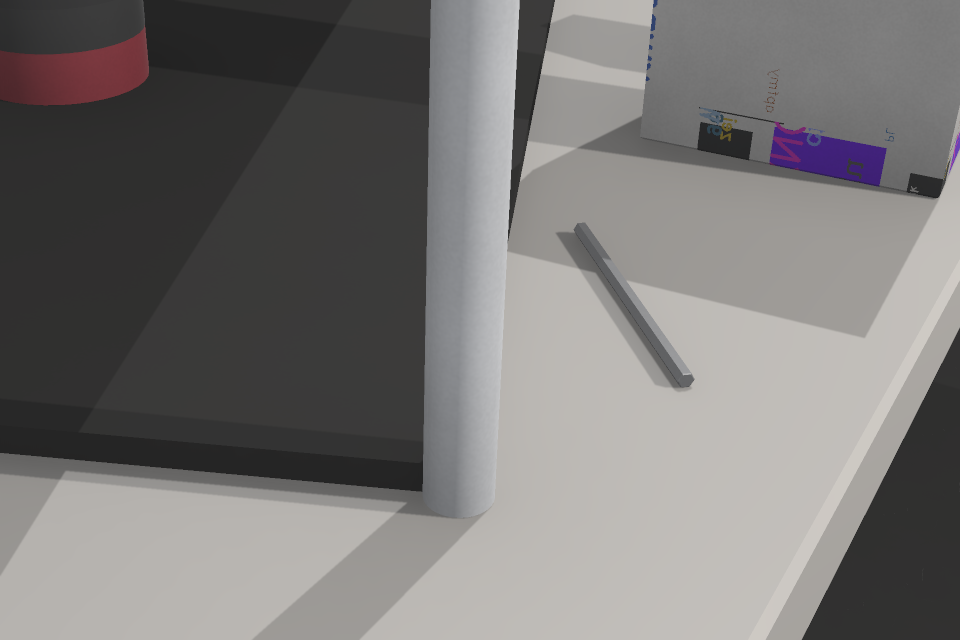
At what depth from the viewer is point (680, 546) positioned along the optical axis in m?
0.237

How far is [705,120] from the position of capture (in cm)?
38.5

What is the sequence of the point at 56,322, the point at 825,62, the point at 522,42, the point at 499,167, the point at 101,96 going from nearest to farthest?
1. the point at 499,167
2. the point at 56,322
3. the point at 825,62
4. the point at 101,96
5. the point at 522,42

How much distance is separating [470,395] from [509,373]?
5.6cm

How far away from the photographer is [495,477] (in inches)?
9.60

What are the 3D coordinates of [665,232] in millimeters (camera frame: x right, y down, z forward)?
(47, -22, 344)

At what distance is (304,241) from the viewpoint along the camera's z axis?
0.318m

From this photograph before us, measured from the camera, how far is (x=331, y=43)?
441 mm

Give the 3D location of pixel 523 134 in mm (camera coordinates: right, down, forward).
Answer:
(12, -52, 380)

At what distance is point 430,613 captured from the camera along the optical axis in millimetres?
220

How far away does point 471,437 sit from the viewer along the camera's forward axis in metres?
0.233

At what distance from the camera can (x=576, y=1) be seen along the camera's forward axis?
20.14 inches

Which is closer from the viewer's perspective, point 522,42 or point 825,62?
point 825,62

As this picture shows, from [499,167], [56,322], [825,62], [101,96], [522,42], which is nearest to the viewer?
[499,167]

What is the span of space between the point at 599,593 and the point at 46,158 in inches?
8.03

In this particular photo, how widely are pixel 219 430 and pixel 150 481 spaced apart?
15 millimetres

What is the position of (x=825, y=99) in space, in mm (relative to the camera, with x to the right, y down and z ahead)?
(93, -59, 368)

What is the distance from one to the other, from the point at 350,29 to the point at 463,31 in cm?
26.5

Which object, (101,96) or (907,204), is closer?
(907,204)

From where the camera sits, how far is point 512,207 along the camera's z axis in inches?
13.50

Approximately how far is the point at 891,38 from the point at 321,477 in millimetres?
199

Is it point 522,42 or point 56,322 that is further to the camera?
point 522,42

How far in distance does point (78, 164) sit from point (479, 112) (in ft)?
0.594
